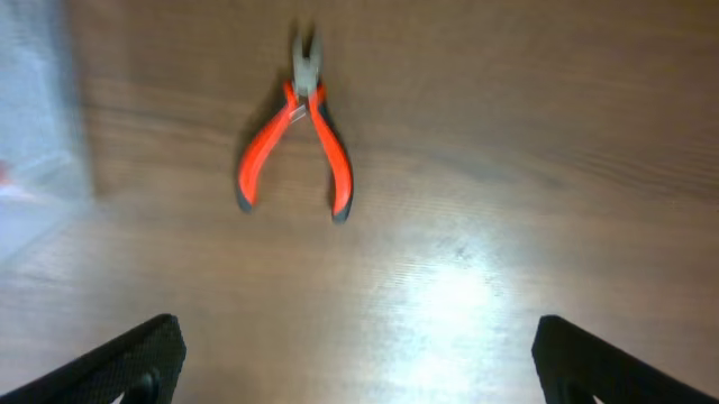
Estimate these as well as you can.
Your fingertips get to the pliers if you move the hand 0.03 m to the left, 0.04 m up and 0.14 m forward.
